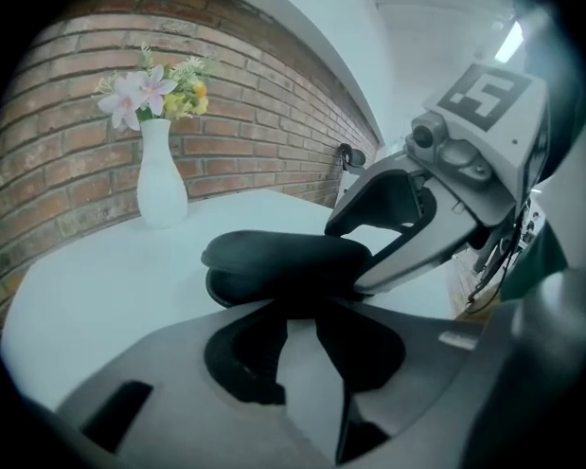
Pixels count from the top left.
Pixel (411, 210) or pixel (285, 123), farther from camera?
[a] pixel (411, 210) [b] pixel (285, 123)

[b]

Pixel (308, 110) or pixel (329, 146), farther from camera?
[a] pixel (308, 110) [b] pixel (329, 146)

[b]

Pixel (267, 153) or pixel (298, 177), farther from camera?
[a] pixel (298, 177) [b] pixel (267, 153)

[a]

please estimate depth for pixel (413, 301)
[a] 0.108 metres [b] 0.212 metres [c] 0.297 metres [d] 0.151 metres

[d]

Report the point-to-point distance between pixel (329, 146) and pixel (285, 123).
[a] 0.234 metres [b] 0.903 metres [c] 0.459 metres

[c]

